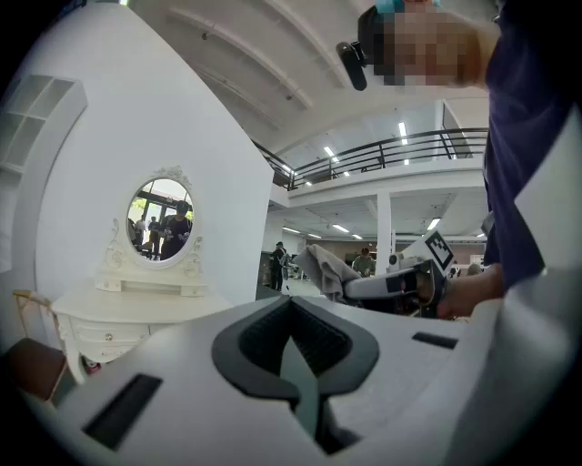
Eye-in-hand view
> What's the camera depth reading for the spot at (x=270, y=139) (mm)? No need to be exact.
4498
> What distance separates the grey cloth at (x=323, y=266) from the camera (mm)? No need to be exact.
164
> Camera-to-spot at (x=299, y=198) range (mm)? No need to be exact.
3637
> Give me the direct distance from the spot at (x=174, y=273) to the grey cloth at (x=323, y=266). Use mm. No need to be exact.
1003
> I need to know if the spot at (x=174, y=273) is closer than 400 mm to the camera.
No.
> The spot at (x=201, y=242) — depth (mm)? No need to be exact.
883
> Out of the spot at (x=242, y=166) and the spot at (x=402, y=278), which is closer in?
spot at (x=402, y=278)
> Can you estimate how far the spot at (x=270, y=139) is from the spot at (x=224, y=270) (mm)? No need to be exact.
5051
